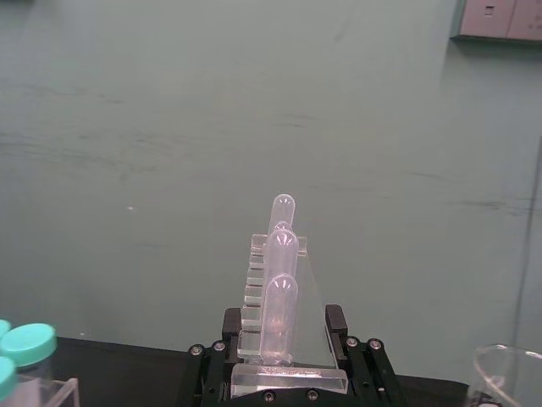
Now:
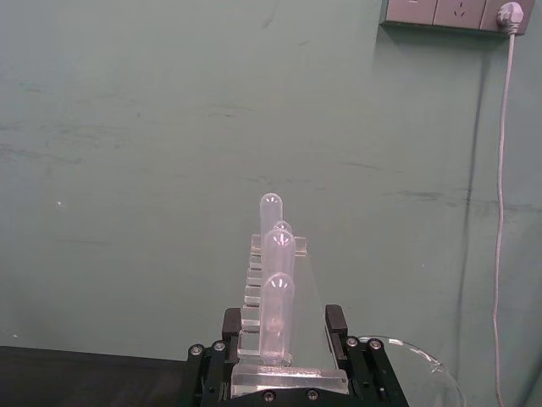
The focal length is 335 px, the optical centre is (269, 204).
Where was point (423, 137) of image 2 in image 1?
[488, 148]
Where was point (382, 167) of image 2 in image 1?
[446, 177]
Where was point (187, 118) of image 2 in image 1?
[258, 128]
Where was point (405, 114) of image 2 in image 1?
[471, 125]
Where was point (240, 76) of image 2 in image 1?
[311, 88]
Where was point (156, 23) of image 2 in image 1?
[233, 38]
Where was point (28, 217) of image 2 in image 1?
[101, 220]
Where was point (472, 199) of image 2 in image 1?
[535, 209]
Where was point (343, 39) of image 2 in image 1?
[413, 53]
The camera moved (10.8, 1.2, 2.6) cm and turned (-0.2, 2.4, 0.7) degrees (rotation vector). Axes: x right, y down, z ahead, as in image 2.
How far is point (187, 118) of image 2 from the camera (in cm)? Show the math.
In image 1: (258, 128)
Lens distortion: small
With the camera's turn undone = (258, 128) rotated by (0.2, -2.4, -0.7) degrees = (243, 127)
Disparity in x = 243 - 187 = 56 px
Pixels from centre = 243 - 269 = -26 px
Depth = (focal length * move right - pixels from centre * move ahead) / disparity = (335 * 10.8 - (-26) * 2.6) / 56 = (3618 - (-67.6)) / 56 = 3685.6 / 56 = 65.8 cm
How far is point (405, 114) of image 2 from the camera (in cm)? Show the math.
In image 1: (471, 125)
Lens distortion: small
With the camera's turn undone = (471, 125) rotated by (0.2, -2.4, -0.7) degrees = (452, 123)
Disparity in x = 452 - 405 = 47 px
Pixels from centre = 452 - 269 = 183 px
Depth = (focal length * move right - pixels from centre * move ahead) / disparity = (335 * 10.8 - 183 * 2.6) / 47 = (3618 - 475.8) / 47 = 3142.2 / 47 = 66.9 cm
